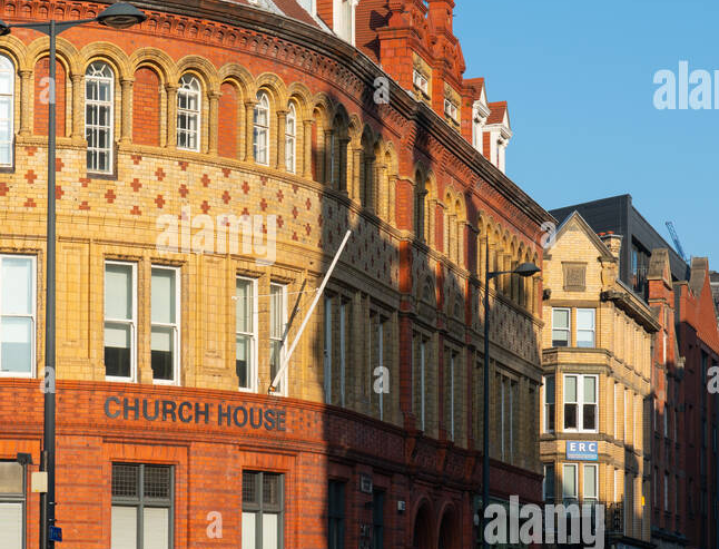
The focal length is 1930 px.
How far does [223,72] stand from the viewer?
40461 millimetres

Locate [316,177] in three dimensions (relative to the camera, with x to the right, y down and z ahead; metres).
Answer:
(-0.95, -2.16, 43.06)

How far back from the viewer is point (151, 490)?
127ft

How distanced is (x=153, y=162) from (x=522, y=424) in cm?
2797

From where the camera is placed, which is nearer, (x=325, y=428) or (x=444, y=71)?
(x=325, y=428)

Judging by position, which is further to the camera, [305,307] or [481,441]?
[481,441]

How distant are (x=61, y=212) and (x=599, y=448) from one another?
46355 mm

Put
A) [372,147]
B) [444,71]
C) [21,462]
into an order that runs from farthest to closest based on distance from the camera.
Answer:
[444,71]
[372,147]
[21,462]

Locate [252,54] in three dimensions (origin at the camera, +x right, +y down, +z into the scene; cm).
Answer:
(-229, -471, 4126)

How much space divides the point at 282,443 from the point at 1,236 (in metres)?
7.75

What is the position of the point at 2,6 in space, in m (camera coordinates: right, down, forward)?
(-7.10, -5.35, 38.15)

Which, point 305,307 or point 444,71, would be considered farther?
point 444,71

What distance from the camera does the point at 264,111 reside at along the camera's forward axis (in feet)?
137

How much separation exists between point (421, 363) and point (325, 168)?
937 centimetres

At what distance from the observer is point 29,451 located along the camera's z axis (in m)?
37.1

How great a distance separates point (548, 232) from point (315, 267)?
2801cm

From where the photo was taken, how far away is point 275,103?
41882mm

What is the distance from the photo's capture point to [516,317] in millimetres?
64082

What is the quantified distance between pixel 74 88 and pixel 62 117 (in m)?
0.63

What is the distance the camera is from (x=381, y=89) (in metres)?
46.8

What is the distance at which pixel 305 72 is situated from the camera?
4284cm

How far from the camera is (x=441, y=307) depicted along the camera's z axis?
52805mm

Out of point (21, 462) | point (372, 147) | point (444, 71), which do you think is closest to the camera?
point (21, 462)
